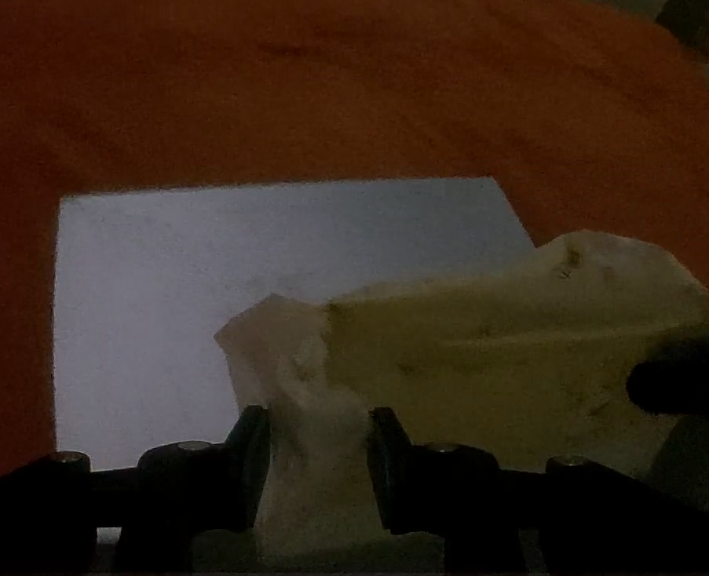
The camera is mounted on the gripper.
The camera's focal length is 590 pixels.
Tell me how far into the scene the spot at pixel column 107, row 169 sits, measured from the camera. Tell me briefly. 0.411 m.
So how far away from us is the spot at pixel column 486, row 70 in this picture? Tell me briefly. Estimated at 0.621 m.
Can you tell if the spot at pixel column 58, row 427 is more than 0.5 m away from the camera? Reply YES or NO. NO
Of the spot at pixel column 171, row 67 and the spot at pixel column 390, row 58, is the latter farther from the camera? Reply YES or NO. YES
Camera distance of the spot at pixel column 50, row 95? Tell me briefly. The depth is 0.446 m.
